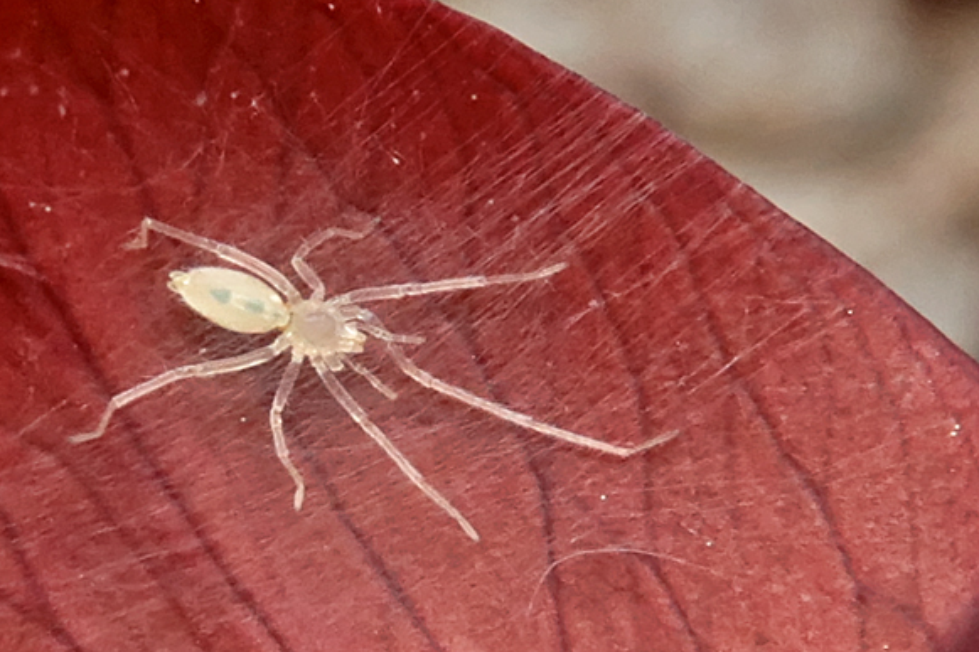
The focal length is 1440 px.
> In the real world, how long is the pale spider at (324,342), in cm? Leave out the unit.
1.3
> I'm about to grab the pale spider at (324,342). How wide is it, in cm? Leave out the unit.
0.6
